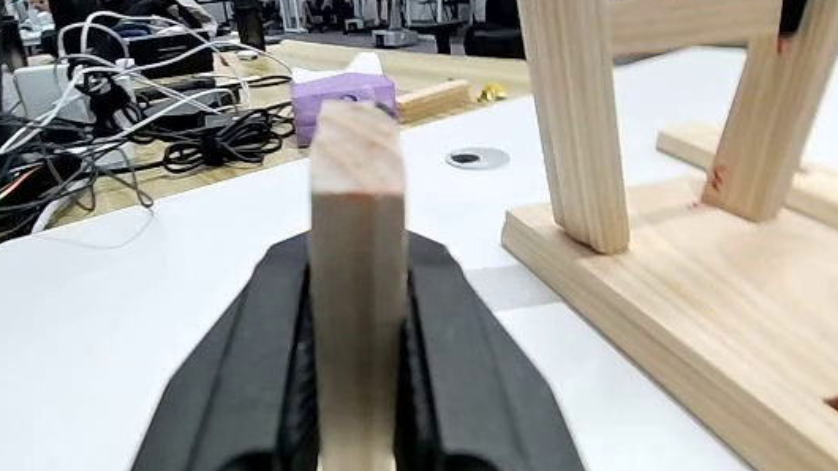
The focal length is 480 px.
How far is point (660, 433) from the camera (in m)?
0.189
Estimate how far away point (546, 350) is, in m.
0.236
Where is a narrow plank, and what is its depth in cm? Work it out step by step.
Location: (356, 169)
Opposite edges: (317, 348), (397, 348)
Apparent span = 397 - 317 = 80 px
Actual span: about 1.1 cm
Distance = focal length * actual span / apparent span = 480 * 1.1 / 80 = 6.6 cm
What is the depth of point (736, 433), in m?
0.178
